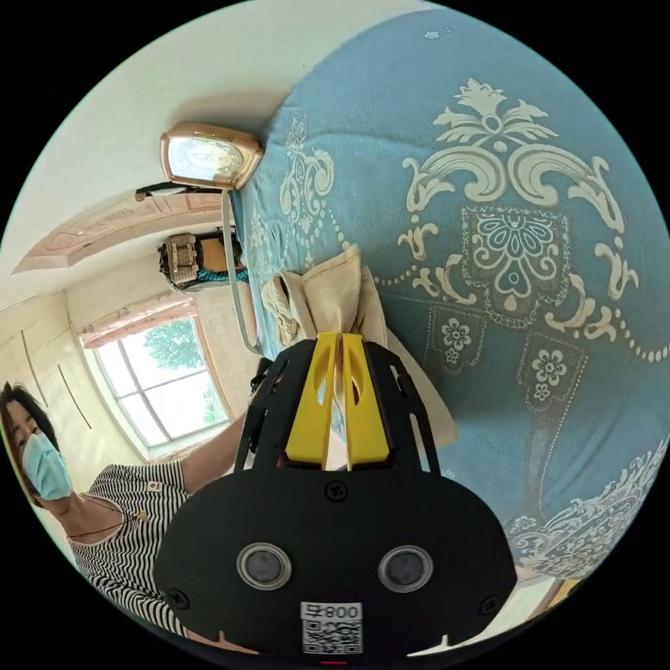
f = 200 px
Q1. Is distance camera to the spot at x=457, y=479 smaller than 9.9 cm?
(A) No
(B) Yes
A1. (A)

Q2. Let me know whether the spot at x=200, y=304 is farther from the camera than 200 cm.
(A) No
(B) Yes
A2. (B)

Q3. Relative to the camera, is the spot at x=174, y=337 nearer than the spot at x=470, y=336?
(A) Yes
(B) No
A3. (B)

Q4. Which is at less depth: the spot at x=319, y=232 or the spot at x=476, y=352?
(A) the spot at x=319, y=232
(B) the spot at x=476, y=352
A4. (B)

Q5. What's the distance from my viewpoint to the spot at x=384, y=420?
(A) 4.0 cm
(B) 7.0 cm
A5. (B)

